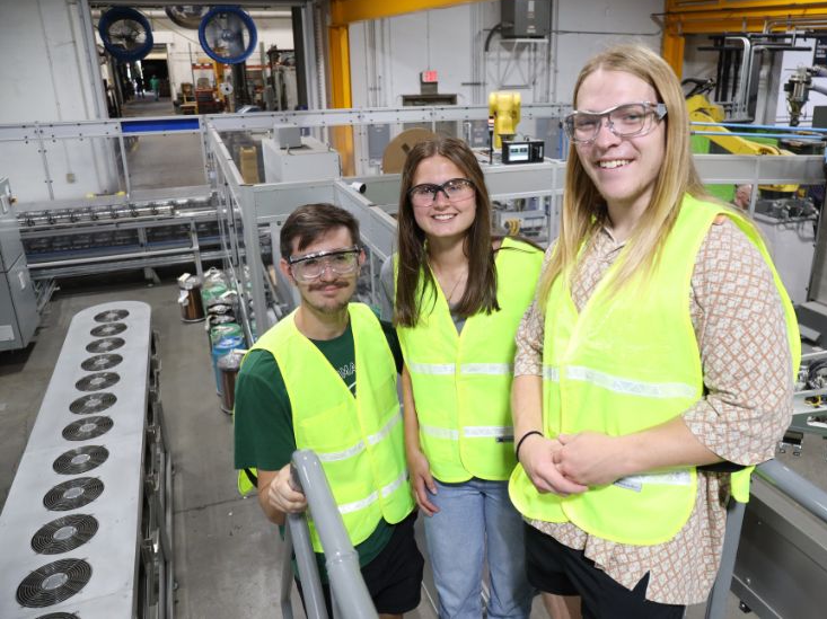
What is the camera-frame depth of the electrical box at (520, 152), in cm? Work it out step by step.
Edges: (501, 153), (544, 151)
True size across the view ≈ 32.3 cm
Size in the image = √((544 - 501)² + (153 - 151)²) = 43 px
Focal length ≈ 650 px
Distance = focal length × true size / size in the image = 650 × 32.3 / 43 = 488.3 cm
